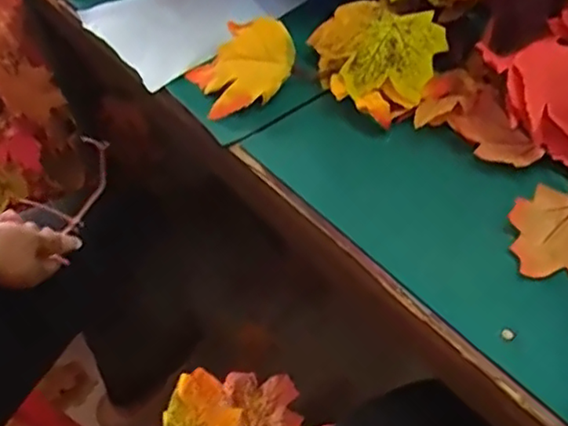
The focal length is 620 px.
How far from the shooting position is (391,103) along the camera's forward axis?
49.0cm

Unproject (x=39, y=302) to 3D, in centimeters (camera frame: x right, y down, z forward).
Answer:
(-44.2, 16.2, 110.2)

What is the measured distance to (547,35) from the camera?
1.592 feet

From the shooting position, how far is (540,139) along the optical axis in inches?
17.91

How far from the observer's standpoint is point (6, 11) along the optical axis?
82.0 centimetres

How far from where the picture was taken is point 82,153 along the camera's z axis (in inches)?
39.45

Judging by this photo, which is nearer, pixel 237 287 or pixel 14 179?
pixel 14 179

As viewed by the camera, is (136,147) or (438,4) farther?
(136,147)

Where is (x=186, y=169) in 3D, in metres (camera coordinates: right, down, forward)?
(-0.177, -0.079, 1.119)

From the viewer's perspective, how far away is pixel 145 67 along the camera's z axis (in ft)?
1.841

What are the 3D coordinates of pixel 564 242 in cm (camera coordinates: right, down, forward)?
(18.3, 1.9, 41.4)

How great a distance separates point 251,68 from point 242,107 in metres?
0.034

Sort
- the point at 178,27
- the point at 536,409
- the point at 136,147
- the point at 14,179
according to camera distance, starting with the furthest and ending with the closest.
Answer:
the point at 136,147, the point at 14,179, the point at 178,27, the point at 536,409

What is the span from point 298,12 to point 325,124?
0.553ft

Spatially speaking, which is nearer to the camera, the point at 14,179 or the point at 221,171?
the point at 14,179

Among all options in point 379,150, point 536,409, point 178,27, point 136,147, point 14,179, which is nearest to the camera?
point 536,409

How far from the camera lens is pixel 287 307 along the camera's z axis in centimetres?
115.1

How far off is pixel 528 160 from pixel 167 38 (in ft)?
1.087

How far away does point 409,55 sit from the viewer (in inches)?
19.28

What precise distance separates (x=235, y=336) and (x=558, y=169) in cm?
78.3

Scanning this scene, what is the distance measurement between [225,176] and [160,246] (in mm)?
181

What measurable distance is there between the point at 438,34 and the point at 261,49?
0.141 meters

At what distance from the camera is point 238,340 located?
113.4 centimetres
